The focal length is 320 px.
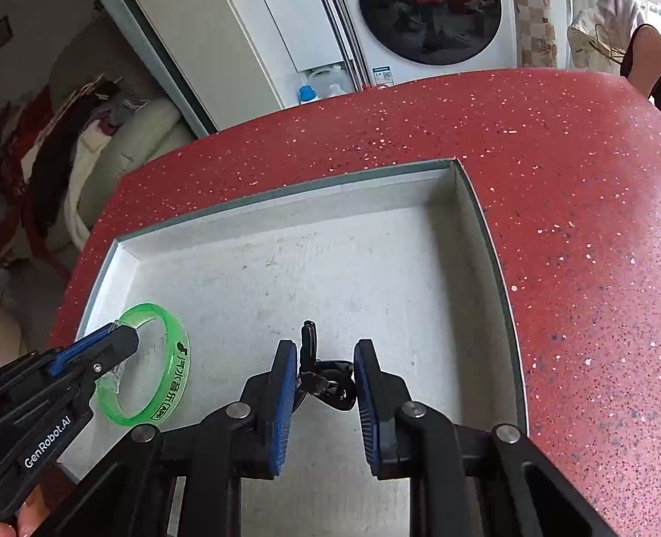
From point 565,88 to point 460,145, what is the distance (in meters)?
0.18

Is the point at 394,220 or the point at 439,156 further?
the point at 439,156

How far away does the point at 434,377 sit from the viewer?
0.14m

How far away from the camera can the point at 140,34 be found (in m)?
0.64

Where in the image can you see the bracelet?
(176, 372)

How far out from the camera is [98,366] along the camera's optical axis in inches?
5.18

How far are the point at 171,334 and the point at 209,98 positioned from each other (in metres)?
0.99

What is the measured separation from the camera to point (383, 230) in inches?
7.72

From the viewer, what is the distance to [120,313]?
0.24 m

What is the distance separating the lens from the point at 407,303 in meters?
0.17

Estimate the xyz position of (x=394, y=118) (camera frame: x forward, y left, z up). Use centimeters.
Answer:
(26.6, -6.0, 13.9)

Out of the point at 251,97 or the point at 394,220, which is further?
the point at 251,97

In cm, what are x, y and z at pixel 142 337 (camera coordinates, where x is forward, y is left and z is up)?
(21.0, 14.6, -5.3)

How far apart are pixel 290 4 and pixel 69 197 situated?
1.00m

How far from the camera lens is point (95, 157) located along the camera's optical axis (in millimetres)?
772

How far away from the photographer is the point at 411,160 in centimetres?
22.8

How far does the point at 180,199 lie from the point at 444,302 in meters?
0.28

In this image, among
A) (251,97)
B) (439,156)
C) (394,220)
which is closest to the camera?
(394,220)
